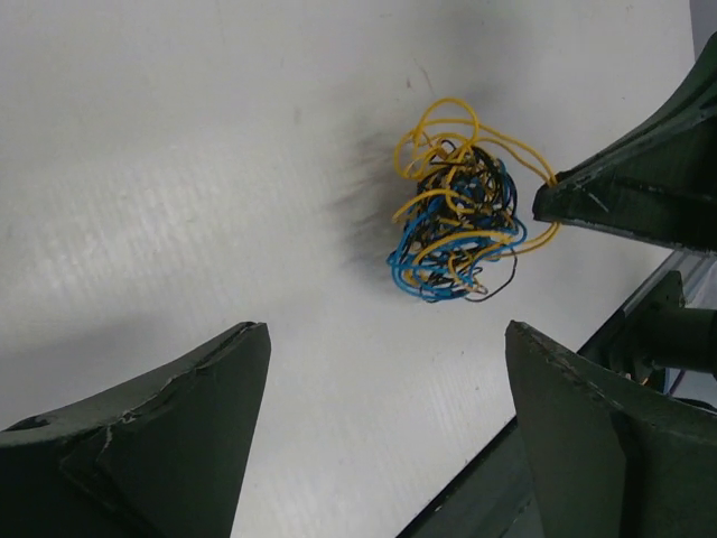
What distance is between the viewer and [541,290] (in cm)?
35.2

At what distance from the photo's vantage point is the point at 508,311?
1.068ft

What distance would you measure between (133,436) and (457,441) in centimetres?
25.4

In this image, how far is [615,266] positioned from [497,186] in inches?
10.47

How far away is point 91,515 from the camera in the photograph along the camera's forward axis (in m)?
0.066

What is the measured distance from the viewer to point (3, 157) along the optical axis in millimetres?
157

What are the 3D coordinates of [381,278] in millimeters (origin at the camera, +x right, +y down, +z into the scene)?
(12, 5, 255)

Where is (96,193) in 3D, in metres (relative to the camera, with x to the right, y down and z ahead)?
(-0.090, -0.026, 0.173)

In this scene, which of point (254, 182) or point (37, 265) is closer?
point (37, 265)

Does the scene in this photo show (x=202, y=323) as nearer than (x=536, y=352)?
No

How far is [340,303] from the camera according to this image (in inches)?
9.38

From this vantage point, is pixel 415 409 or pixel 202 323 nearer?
pixel 202 323

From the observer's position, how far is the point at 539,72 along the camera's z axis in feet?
1.126

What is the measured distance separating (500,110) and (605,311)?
0.714ft

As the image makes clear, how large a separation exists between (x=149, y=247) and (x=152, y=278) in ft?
0.038

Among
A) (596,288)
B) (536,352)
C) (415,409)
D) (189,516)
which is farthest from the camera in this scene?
(596,288)

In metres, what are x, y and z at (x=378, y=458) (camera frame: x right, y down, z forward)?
(0.011, 0.101, 0.256)

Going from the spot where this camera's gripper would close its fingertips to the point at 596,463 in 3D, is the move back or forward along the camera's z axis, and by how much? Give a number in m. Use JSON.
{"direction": "back", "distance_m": 0.068}

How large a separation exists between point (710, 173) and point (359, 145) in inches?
6.28

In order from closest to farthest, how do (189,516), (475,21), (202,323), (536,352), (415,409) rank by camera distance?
(189,516) → (536,352) → (202,323) → (415,409) → (475,21)

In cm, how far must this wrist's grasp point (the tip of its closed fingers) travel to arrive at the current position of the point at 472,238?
9.1

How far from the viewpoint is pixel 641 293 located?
0.473 meters

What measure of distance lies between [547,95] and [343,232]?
0.214 metres

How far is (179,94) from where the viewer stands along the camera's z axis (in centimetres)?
18.9

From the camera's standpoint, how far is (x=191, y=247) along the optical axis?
7.61 inches

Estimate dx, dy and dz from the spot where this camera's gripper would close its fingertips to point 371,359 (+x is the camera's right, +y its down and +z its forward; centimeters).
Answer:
(-0.1, 2.6, 10.3)

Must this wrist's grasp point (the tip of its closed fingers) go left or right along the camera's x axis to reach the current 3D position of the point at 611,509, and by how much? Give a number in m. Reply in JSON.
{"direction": "right", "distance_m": 0.032}
